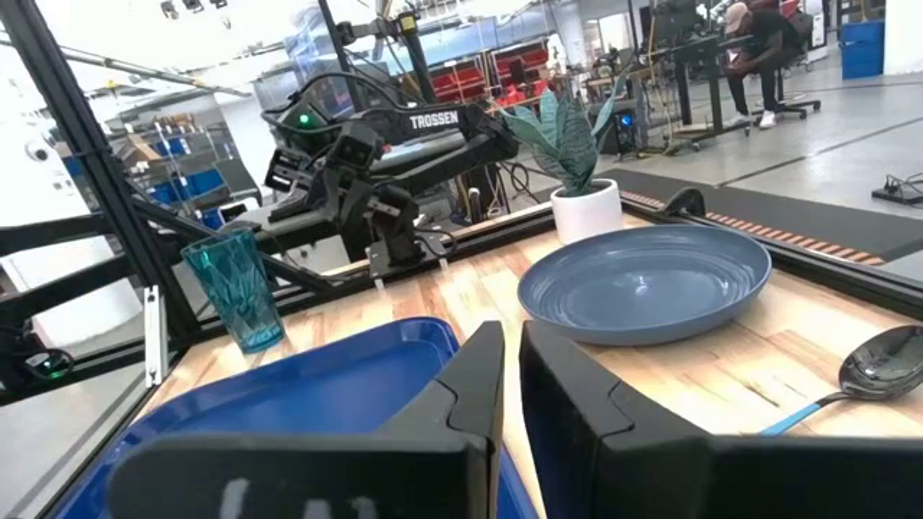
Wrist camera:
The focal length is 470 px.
Counting only the direction the gripper points, the spoon at pixel (883, 368) is ahead of the jaw tips by 0.163 metres.
Aligning the fingers with the spoon at pixel (883, 368), as seen in the wrist camera, takes a vertical move of 0.115 metres down.
The lateral offset of the spoon at pixel (883, 368) from the gripper fingertips is 0.260 metres right.
